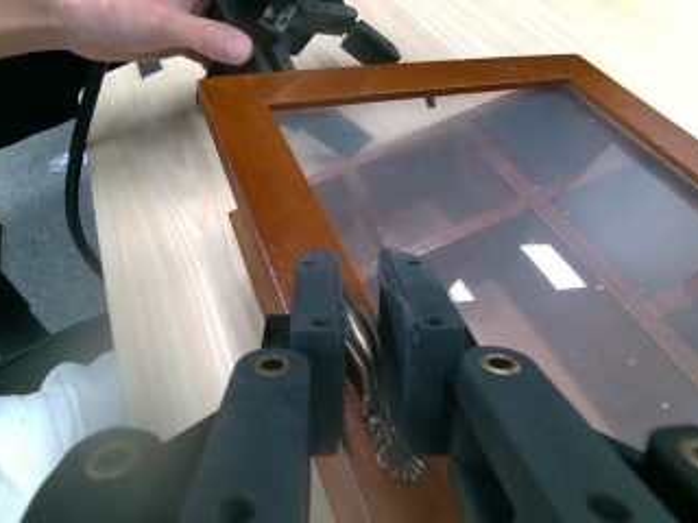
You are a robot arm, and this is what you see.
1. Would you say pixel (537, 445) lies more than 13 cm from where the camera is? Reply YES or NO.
NO
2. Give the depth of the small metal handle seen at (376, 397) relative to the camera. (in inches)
3.7 in
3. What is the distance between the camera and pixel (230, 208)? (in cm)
31.5 cm
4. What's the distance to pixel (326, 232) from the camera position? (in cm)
16.4 cm
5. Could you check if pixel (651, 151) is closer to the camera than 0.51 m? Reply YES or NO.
YES
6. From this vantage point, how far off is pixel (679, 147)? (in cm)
23.8 cm
